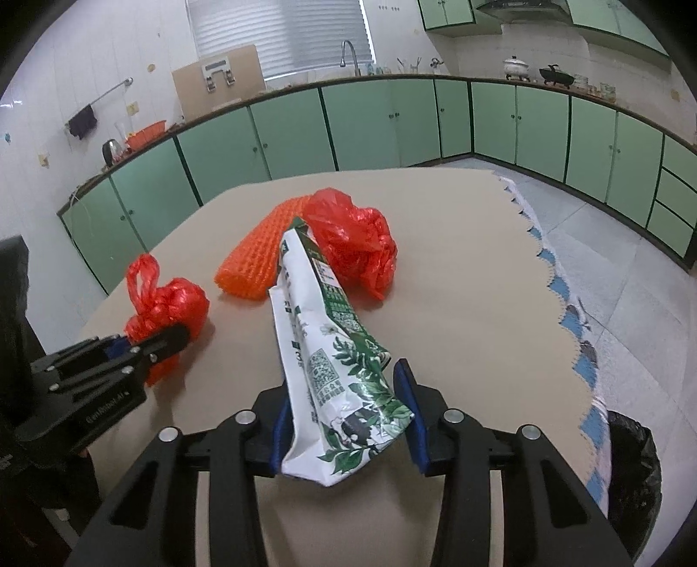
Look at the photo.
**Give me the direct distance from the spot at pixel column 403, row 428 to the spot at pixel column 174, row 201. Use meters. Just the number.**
1.631

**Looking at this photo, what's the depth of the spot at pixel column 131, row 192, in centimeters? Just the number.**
103.4

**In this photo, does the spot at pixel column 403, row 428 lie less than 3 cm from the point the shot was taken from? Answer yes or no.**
no

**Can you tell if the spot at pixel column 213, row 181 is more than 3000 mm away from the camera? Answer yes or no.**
no

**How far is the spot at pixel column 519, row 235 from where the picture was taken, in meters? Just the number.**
0.206

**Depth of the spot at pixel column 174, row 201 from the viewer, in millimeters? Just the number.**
1219

